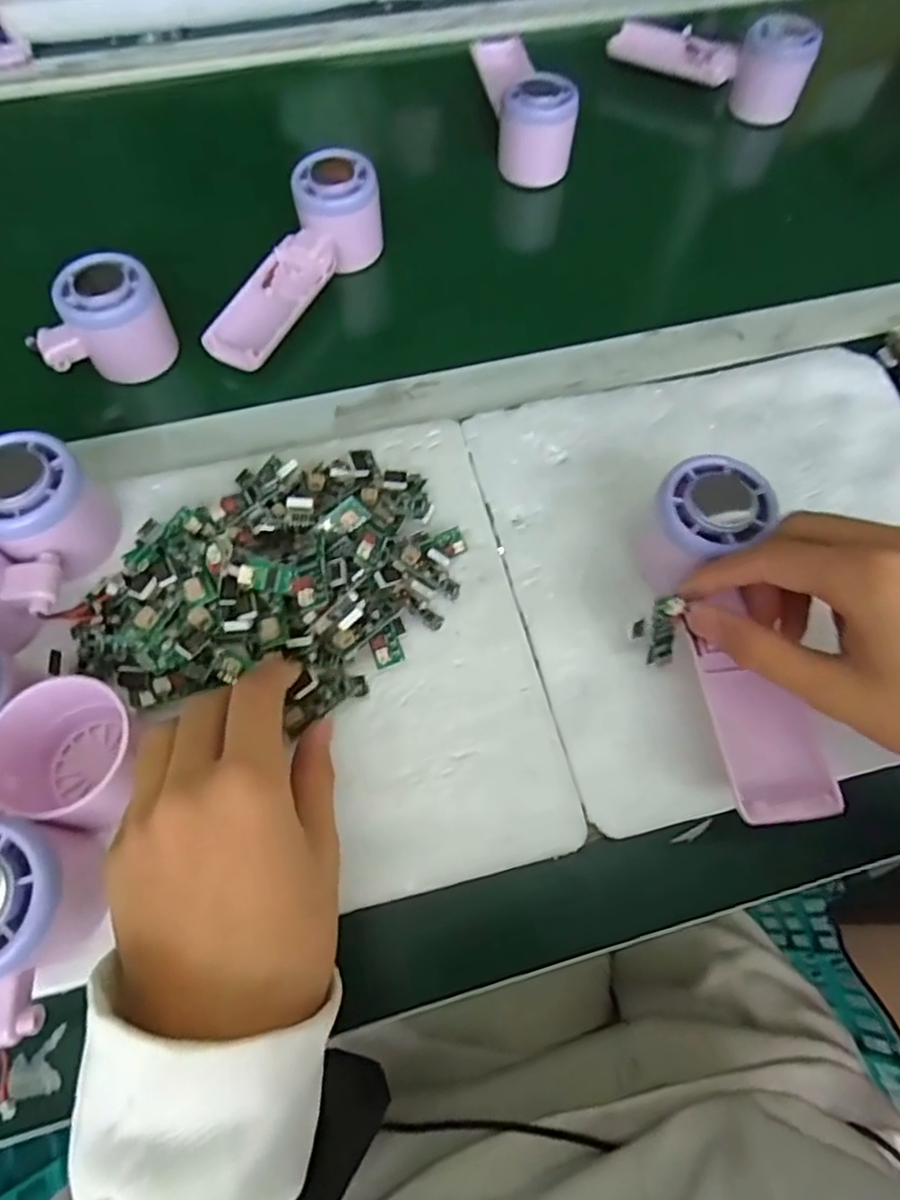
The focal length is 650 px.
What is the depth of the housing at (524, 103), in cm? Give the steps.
Endpoints: (513, 36), (549, 187)
Physical span ≈ 12.4 cm
Apparent span = √((549 - 513)² + (187 - 36)²) = 155 px
Distance from the camera = focal length × physical span / apparent span = 650 × 12.4 / 155 = 52.0 cm
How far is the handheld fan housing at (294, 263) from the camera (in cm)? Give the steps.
Endpoints: (368, 158), (247, 373)
Physical span ≈ 16.3 cm
Apparent span = √((368 - 247)² + (373 - 158)²) = 247 px
Distance from the camera = focal length × physical span / apparent span = 650 × 16.3 / 247 = 42.9 cm
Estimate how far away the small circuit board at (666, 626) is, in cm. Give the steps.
Endpoints: (672, 595), (655, 664)
Physical span ≈ 3.3 cm
Apparent span = √((672 - 655)² + (664 - 595)²) = 71 px
Distance from the camera = focal length × physical span / apparent span = 650 × 3.3 / 71 = 30.2 cm
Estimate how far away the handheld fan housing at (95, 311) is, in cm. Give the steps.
Endpoints: (28, 341), (178, 341)
Physical span ≈ 9.3 cm
Apparent span = 178 - 28 = 150 px
Distance from the camera = focal length × physical span / apparent span = 650 × 9.3 / 150 = 40.3 cm
